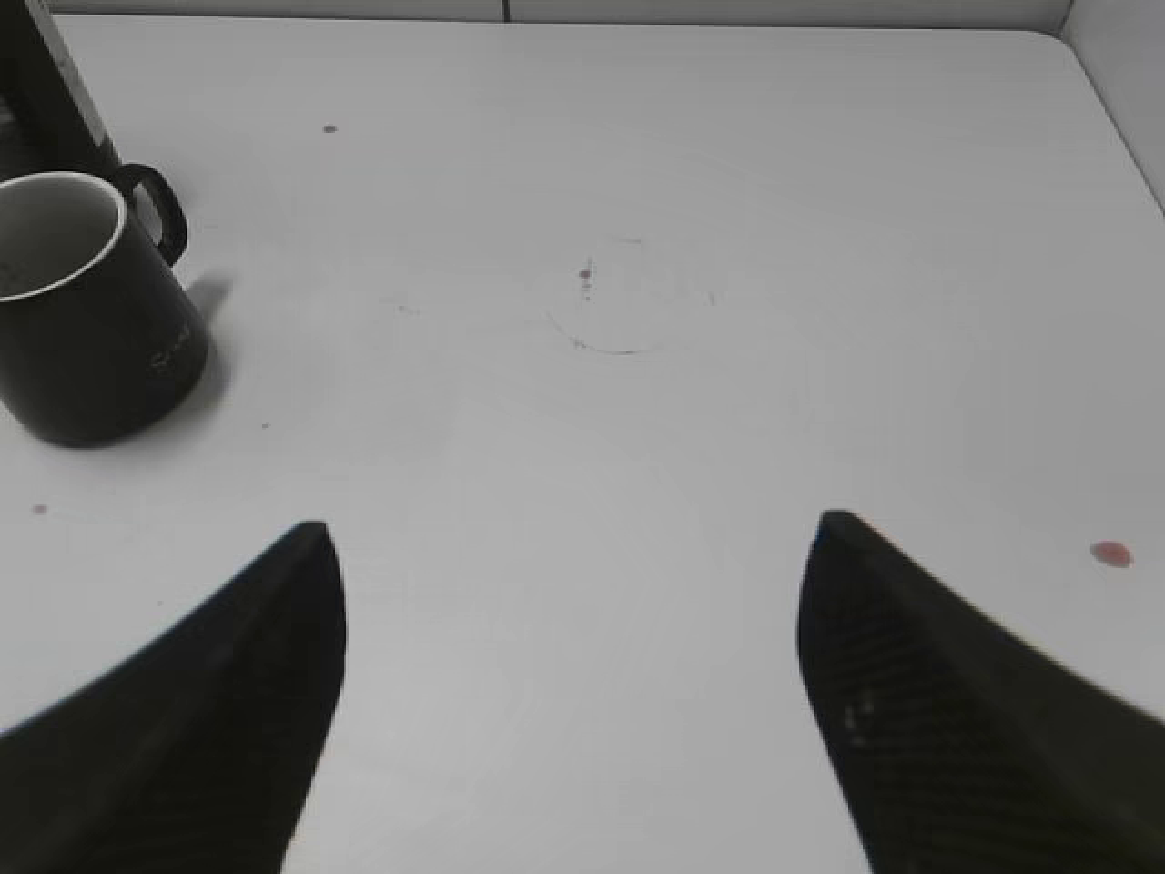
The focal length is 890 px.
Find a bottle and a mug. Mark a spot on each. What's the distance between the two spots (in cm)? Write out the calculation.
Bottle: at (50, 122), depth ≈ 44.0 cm
Mug: at (102, 335), depth ≈ 36.0 cm
Offset in the image plane ≈ 13.0 cm
Depth offset = 44.0 − 36.0 = 8.0 cm
Distance = √(offset in the image plane² + depth offset²) = √(13.0² + 8.0²) = 15.3 cm
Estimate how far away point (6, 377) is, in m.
0.362
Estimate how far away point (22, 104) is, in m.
0.427
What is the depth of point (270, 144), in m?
0.546
